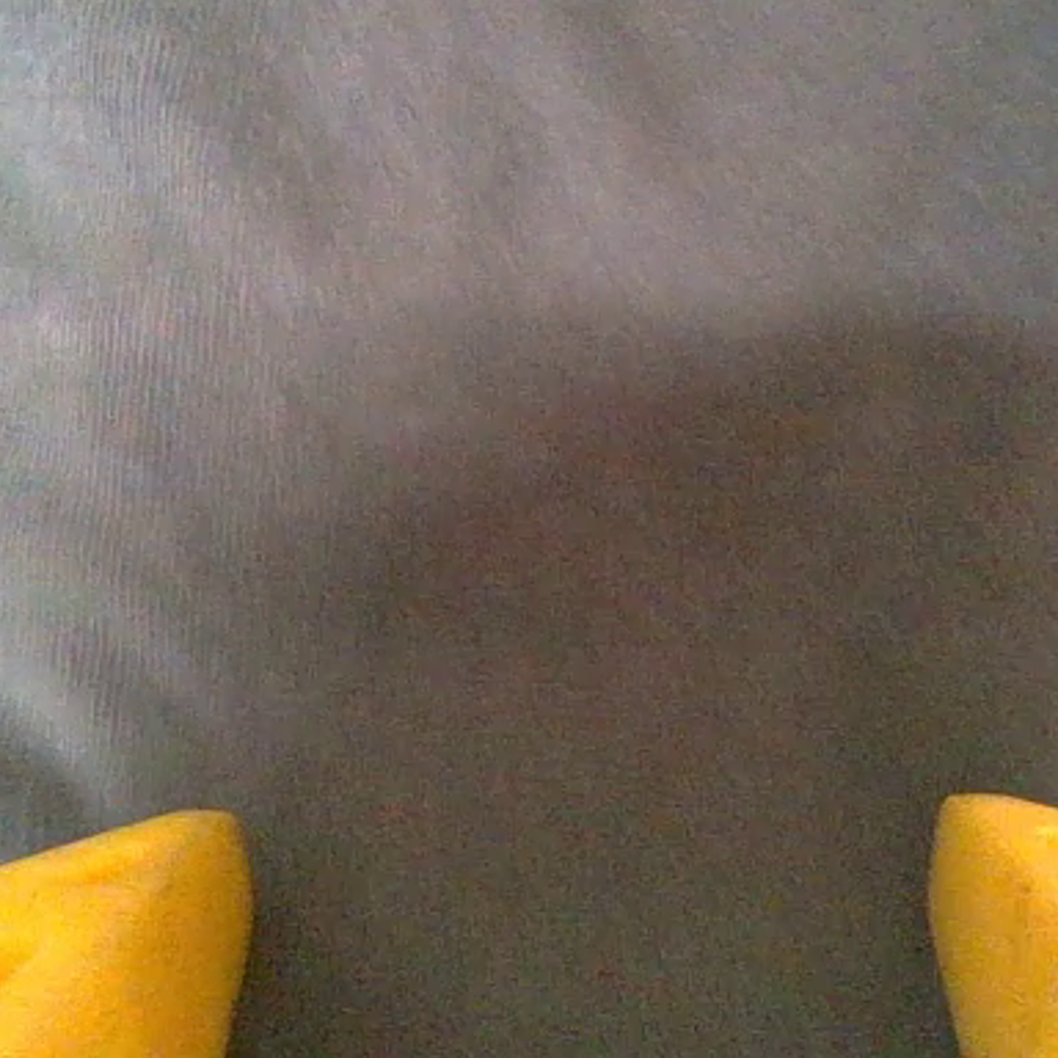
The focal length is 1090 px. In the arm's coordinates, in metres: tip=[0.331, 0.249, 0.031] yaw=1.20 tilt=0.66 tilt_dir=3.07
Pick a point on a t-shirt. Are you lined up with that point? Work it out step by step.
T-shirt: pixel (508, 343)
Spot straight below the gripper: (604, 847)
Offset right in the image ≈ -0.011 m
Offset up in the image ≈ 0.051 m
Image right, in the arm's axes = (cos(yaw), sin(yaw)) = (cos(1.20), sin(1.20)) = (0.362, 0.932)
Image up, in the arm's axes = (-sin(yaw), cos(yaw)) = (-0.932, 0.362)
Move = offset right × image right + offset up × image up = -0.011 × (0.362, 0.932) + 0.051 × (-0.932, 0.362) = (-0.052, 0.008) m
Goal = tip + move = (0.331, 0.249) + (-0.052, 0.008) = (0.279, 0.257) m
Length of the move = √((-0.052)² + 0.008²) = 0.053 m
Lined up (within 0.02 m)? 0.053 ≥ 0.02, so no
